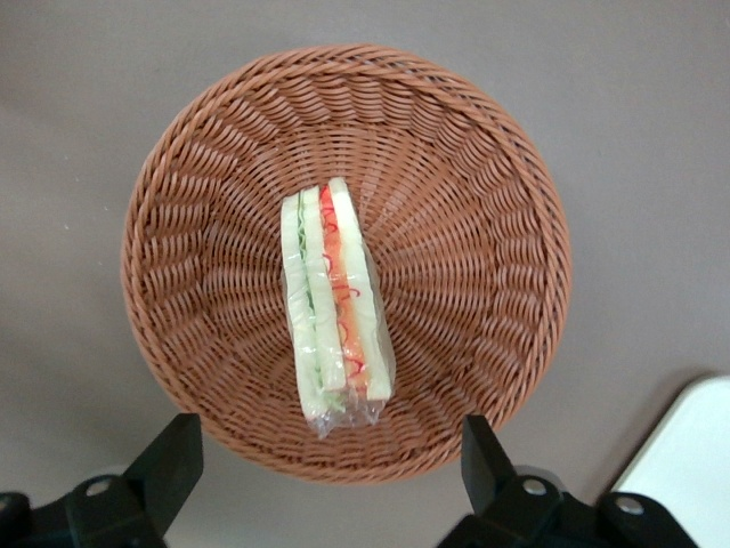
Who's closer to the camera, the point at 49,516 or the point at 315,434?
The point at 49,516
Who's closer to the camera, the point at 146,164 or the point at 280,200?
The point at 146,164
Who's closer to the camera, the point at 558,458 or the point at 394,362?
The point at 394,362
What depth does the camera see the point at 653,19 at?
29.8 centimeters
